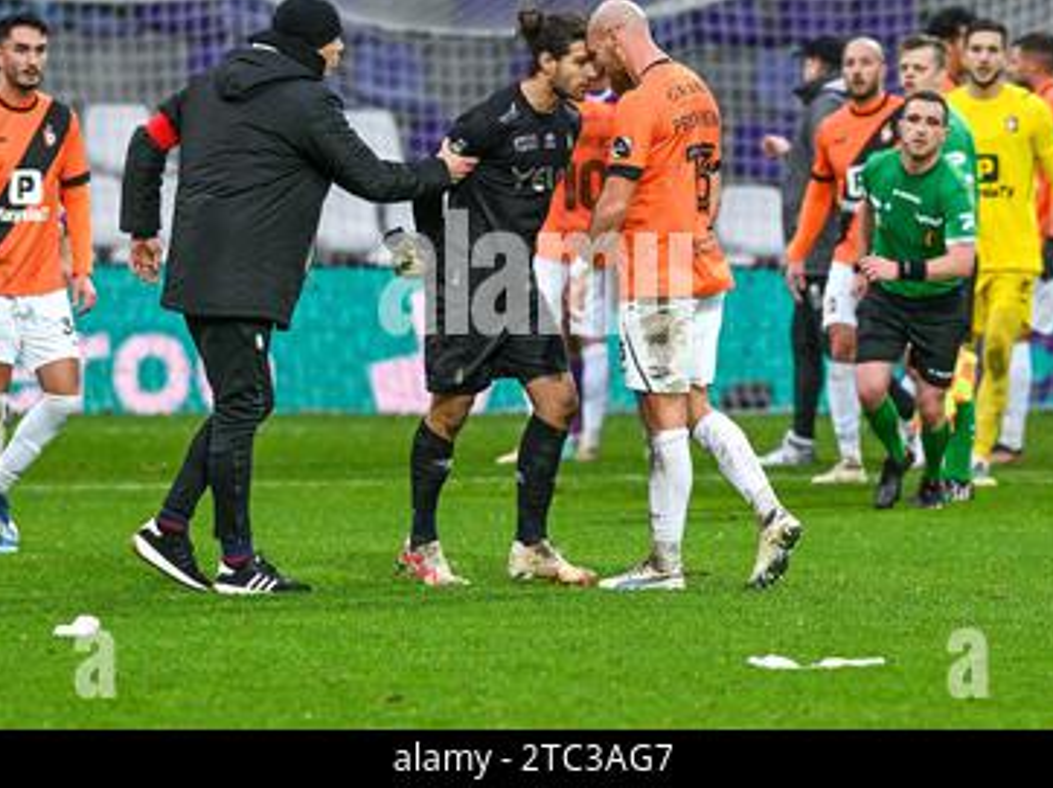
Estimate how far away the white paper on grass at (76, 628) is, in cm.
975.8
